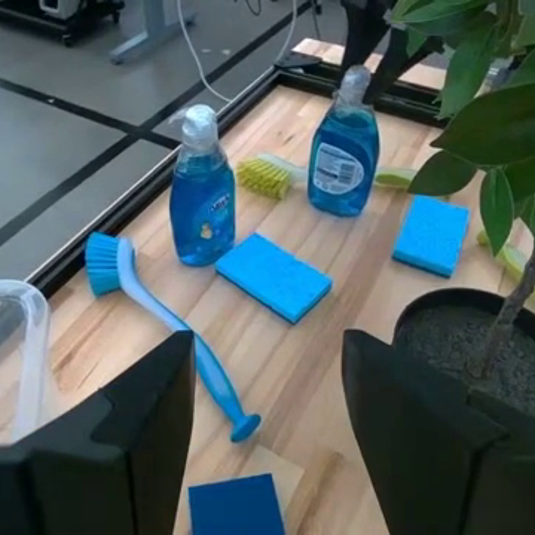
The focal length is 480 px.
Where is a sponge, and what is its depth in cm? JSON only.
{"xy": [430, 238], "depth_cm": 51.7}
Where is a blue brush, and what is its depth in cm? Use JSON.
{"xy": [110, 251], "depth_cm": 48.3}
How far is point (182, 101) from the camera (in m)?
2.42
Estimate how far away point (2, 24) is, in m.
3.04
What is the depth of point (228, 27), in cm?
301.6
